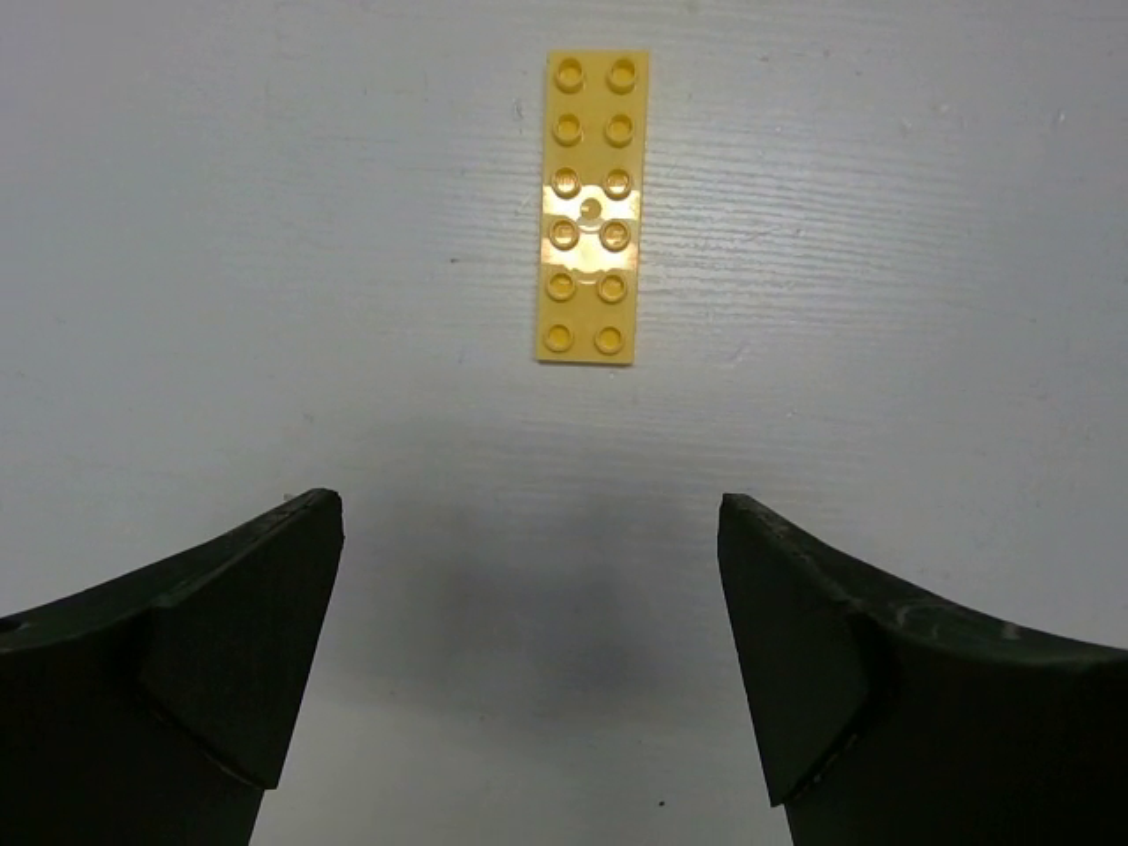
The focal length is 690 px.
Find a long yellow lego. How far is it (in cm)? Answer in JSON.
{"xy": [596, 87], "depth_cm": 21.2}
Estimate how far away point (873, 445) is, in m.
0.226
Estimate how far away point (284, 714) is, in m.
0.120
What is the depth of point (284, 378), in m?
0.241
